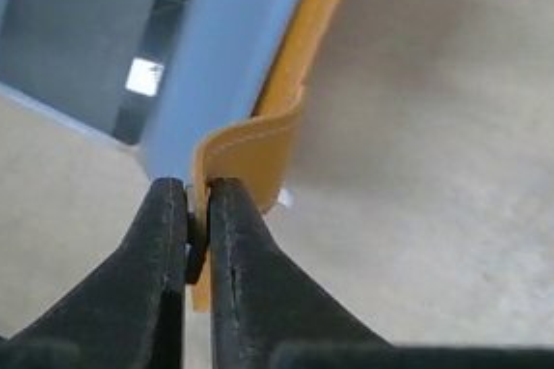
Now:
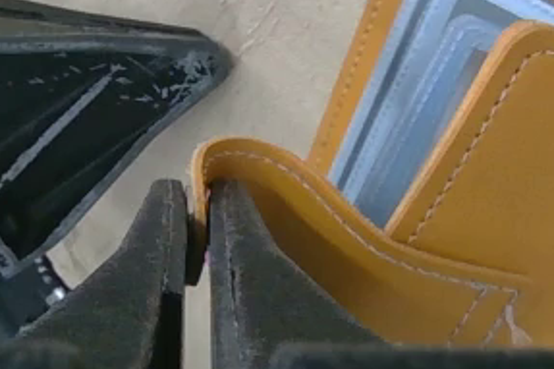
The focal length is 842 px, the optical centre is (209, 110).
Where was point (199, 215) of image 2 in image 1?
on the gripper
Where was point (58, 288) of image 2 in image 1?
out of view
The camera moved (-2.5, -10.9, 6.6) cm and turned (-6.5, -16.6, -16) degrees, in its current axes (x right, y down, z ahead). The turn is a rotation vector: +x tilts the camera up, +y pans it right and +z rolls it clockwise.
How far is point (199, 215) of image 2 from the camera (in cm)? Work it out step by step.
Match in image 1: it moves with the camera, so can't triangulate
Depth ≈ 12.5 cm
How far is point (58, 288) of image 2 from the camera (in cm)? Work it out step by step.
Match in image 1: out of view, so can't triangulate
Depth ≈ 31.9 cm
